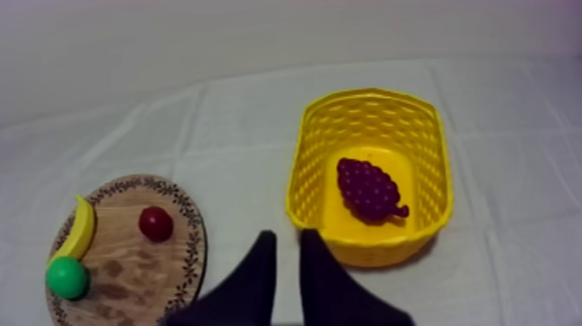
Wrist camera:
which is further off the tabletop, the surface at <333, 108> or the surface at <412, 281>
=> the surface at <333, 108>
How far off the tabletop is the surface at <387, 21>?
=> approx. 8.2 cm
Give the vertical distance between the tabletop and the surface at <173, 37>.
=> approx. 11.1 cm
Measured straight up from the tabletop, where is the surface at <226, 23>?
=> approx. 11.6 cm
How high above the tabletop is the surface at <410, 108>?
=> approx. 8.4 cm
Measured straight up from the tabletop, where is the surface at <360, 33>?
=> approx. 6.0 cm
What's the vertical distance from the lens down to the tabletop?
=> approx. 40.2 cm
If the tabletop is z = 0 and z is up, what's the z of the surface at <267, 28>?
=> approx. 9.2 cm
